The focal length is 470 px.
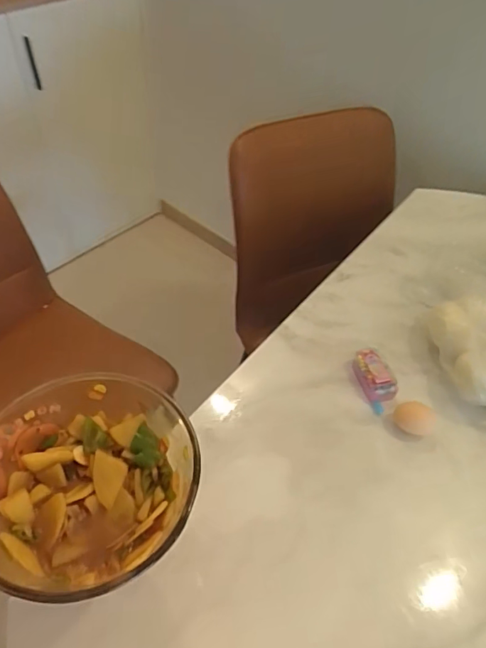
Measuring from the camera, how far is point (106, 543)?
15.65 inches

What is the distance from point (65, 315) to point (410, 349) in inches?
32.85

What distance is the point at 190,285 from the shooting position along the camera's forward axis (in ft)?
7.077

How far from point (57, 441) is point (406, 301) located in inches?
23.64

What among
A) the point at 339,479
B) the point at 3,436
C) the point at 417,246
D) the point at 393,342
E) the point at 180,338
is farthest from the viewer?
the point at 180,338

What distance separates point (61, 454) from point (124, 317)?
1.853 meters

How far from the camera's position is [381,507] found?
1.861 feet

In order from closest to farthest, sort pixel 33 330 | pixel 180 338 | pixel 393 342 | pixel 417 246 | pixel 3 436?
pixel 3 436 < pixel 393 342 < pixel 417 246 < pixel 33 330 < pixel 180 338

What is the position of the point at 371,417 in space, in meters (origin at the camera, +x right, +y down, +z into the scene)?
(0.178, 0.130, 0.654)

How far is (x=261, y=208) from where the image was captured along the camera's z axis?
1144 mm

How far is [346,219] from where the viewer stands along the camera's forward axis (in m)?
1.188

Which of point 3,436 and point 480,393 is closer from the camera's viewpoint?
point 3,436

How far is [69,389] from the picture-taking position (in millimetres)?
436

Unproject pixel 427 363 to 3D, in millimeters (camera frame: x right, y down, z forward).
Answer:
(281, 60, 719)

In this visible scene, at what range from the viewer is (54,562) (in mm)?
387

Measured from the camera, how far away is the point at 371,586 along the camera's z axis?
0.512 metres

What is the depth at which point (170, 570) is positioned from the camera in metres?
0.515

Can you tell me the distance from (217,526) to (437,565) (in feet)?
0.816

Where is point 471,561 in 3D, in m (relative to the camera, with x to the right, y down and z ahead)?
(0.258, 0.268, 0.532)

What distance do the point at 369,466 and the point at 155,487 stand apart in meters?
0.301

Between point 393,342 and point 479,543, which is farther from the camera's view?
point 393,342

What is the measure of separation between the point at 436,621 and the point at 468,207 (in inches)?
34.53

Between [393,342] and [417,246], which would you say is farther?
[417,246]
